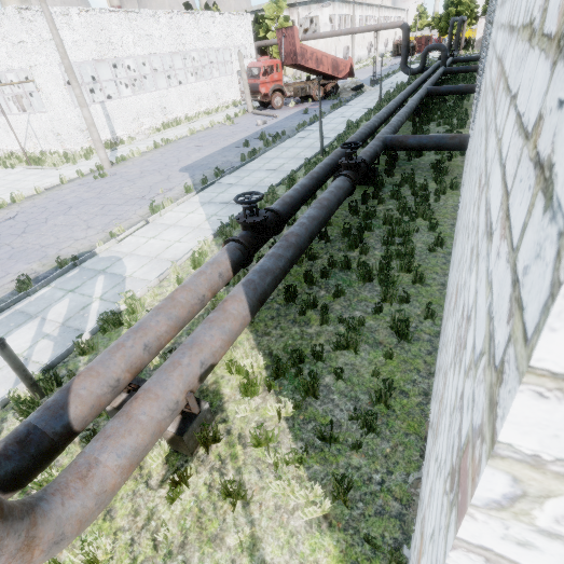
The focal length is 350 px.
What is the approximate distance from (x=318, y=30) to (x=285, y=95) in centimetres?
3960

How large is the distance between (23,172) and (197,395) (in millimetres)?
22942

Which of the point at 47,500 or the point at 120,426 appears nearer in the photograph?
the point at 47,500

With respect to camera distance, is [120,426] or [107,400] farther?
[107,400]

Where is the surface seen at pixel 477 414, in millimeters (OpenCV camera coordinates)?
(645, 438, 1133)

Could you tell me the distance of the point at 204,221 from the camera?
38.3 feet

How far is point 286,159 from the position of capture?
1705cm

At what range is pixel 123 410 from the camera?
399 centimetres

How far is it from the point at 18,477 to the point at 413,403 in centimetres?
497

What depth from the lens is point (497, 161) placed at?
6.14 ft

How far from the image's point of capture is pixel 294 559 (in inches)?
145

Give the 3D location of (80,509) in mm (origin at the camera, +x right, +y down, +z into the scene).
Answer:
(-1902, 2149, 3238)

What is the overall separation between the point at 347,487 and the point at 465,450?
3396 mm

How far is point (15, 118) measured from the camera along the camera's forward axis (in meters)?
24.0

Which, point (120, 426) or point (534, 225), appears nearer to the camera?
point (534, 225)

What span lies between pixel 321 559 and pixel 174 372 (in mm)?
2660

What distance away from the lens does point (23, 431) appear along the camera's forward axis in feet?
12.7

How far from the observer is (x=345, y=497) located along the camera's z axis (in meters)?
3.91

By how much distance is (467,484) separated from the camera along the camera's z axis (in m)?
1.08

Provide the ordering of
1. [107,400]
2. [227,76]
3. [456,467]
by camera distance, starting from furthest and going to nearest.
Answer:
[227,76]
[107,400]
[456,467]

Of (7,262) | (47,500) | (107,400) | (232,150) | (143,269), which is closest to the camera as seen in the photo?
(47,500)

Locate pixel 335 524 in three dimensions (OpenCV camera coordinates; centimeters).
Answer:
(62, 277, 391)

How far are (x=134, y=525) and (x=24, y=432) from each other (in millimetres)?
1692
